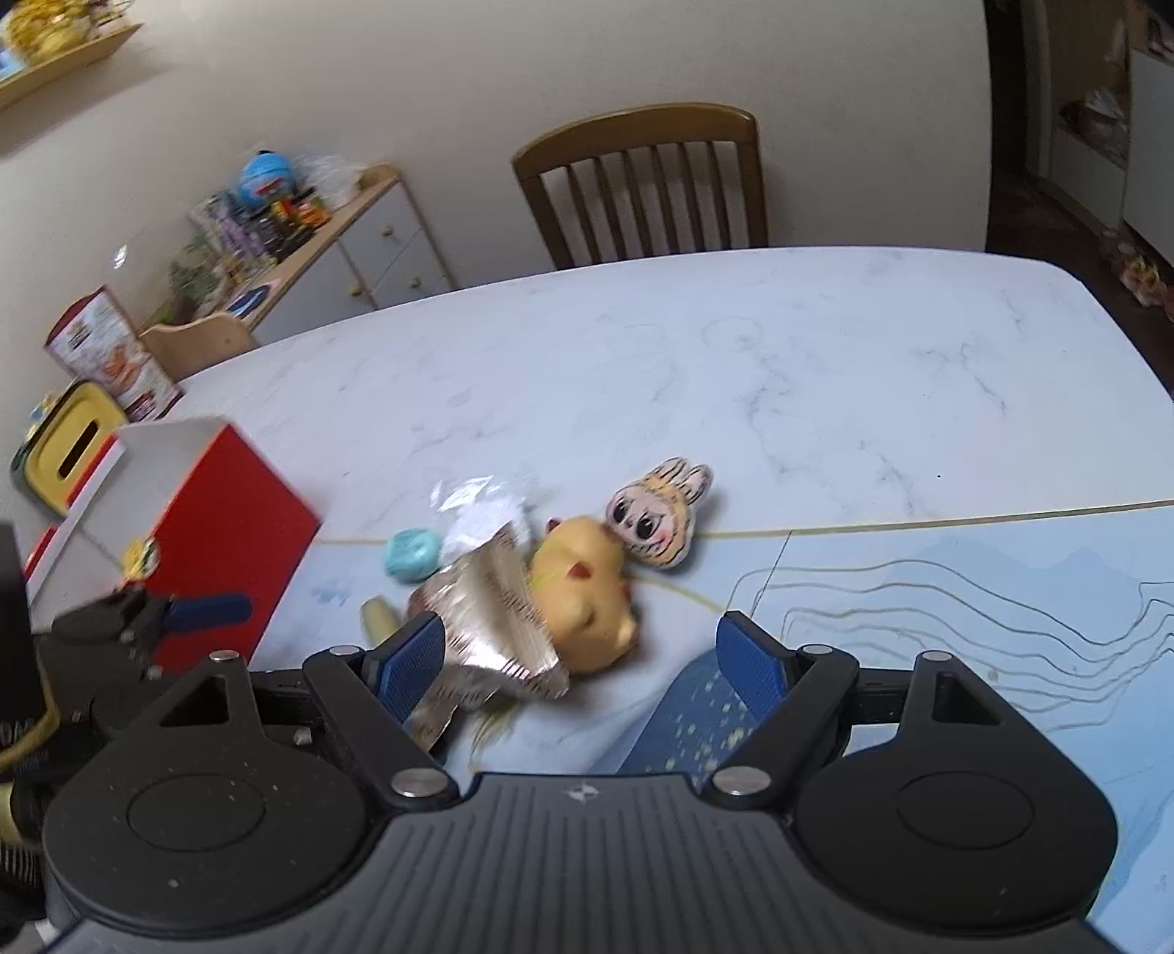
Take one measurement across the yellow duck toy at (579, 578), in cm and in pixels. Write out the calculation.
Real size: about 7.0 cm
Opposite edges: (565, 519), (601, 671)
Size in pixels = sqrt((601 - 565)^2 + (671 - 519)^2) = 156 px
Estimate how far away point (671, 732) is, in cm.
21.8
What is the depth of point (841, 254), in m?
0.401
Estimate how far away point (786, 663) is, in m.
0.094
